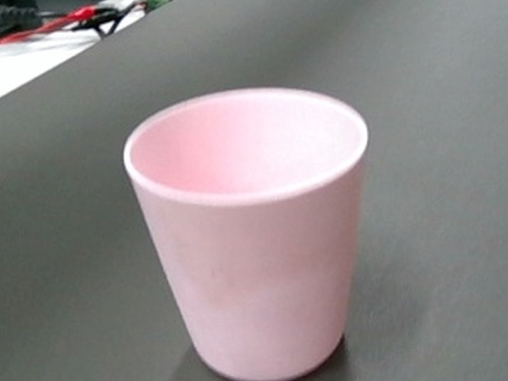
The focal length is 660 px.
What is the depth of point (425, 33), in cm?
55.0
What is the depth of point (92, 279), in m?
0.286
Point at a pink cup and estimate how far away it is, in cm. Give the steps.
Location: (247, 176)
Edges: (226, 92), (323, 361)
Span in the image = sqrt((323 - 226)**2 + (361 - 92)**2) = 286 px
Real span ~ 10.1 cm
Depth = focal length * real span / span in the image = 660 * 10.1 / 286 = 23.3 cm
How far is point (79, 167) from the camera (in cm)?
37.8
